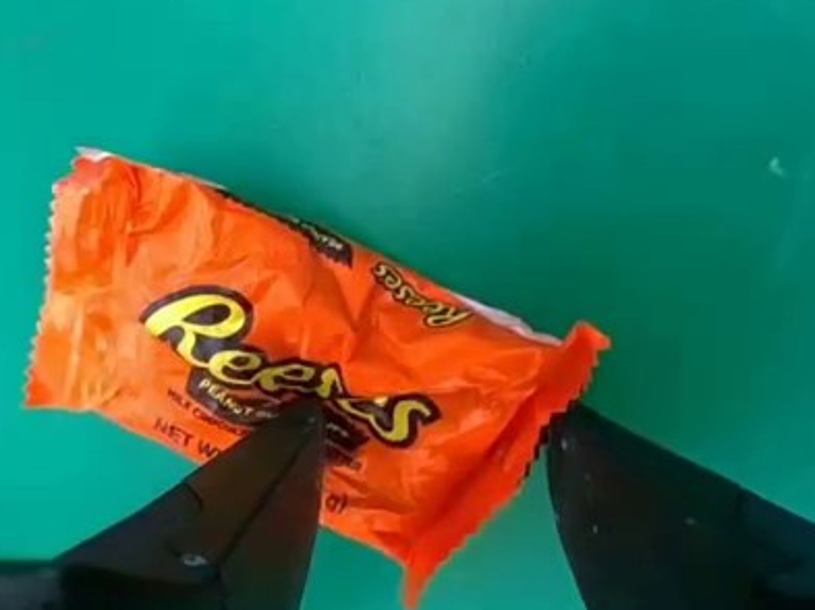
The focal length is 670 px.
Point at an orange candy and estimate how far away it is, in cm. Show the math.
Location: (222, 312)
Edges: (52, 228), (522, 478)
Size in pixels = sqrt((522 - 52)^2 + (478 - 228)^2) = 532 px
Physical size ≈ 7.9 cm
Distance = focal length * physical size / size in pixels = 670 * 7.9 / 532 = 9.9 cm
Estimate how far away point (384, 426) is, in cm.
10.2
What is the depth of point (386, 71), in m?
0.096
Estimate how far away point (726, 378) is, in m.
0.095
